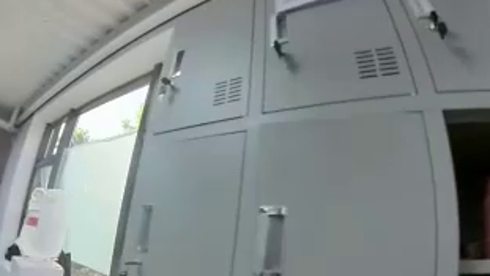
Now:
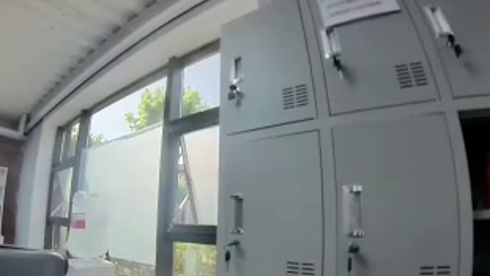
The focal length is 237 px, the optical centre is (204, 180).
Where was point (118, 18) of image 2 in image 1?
[111, 19]
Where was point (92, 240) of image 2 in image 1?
[44, 239]
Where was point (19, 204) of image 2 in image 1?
[0, 195]
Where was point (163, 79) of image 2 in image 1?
[146, 85]
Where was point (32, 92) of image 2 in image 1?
[26, 85]
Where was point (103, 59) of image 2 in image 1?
[92, 59]
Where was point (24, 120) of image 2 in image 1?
[16, 113]
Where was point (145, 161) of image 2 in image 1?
[118, 166]
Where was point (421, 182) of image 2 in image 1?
[377, 208]
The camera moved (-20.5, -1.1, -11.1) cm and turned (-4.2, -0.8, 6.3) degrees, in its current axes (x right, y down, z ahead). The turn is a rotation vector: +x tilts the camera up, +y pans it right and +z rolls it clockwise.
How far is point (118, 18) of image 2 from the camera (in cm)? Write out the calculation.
Match in image 1: (111, 19)
Lens distortion: too large to triangulate
Estimated depth ≈ 185.7 cm
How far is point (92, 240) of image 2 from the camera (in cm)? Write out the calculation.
Match in image 1: (44, 239)
Lens distortion: too large to triangulate
Estimated depth ≈ 144.5 cm
